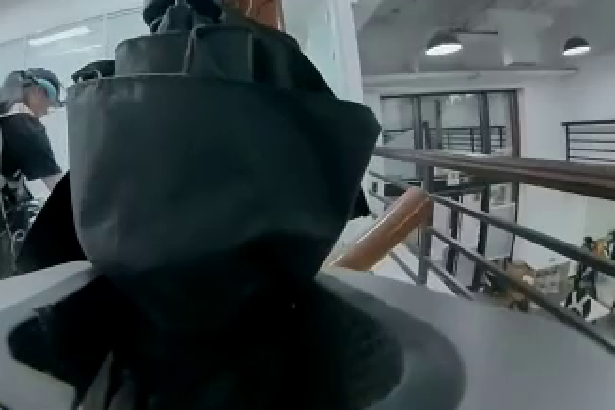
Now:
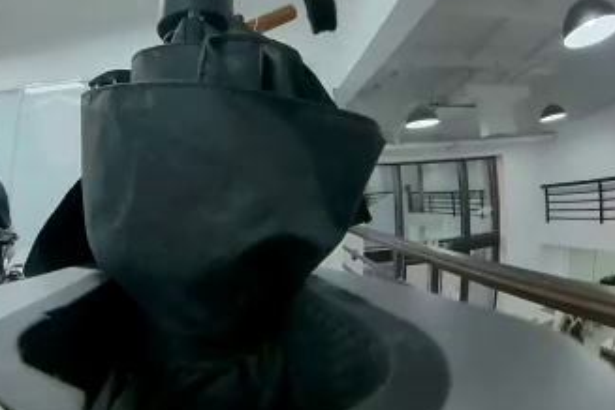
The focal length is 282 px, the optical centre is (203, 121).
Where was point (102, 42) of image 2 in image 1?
out of view
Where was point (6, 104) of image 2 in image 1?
[12, 57]
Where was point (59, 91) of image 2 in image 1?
[63, 39]
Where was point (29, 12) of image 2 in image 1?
out of view
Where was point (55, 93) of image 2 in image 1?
[60, 42]
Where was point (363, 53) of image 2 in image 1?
out of view
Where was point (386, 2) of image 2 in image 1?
out of view
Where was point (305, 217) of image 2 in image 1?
on the gripper
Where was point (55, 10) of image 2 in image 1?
out of view
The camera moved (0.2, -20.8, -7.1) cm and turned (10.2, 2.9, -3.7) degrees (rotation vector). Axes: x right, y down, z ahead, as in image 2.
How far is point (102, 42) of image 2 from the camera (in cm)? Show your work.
Match in image 1: out of view, so can't triangulate
Estimated depth ≈ 270.0 cm
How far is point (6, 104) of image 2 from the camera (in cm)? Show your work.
Match in image 1: (12, 57)
Lens distortion: too large to triangulate
Estimated depth ≈ 273.2 cm
